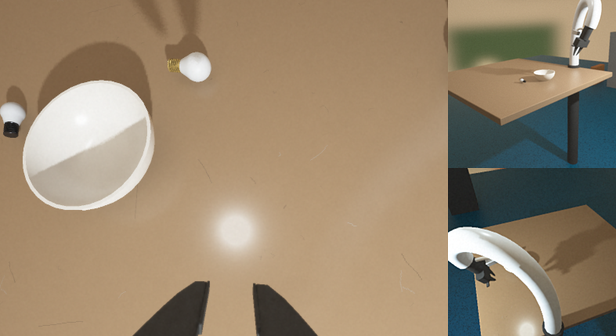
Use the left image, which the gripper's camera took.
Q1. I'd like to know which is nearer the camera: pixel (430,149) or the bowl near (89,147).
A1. pixel (430,149)

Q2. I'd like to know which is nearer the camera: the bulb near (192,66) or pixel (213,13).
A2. the bulb near (192,66)

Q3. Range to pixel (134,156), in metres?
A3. 0.286 metres

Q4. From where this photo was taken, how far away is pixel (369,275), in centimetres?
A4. 21.7 centimetres

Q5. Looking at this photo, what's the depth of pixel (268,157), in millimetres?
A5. 263 millimetres

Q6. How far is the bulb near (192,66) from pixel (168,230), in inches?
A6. 6.4 inches

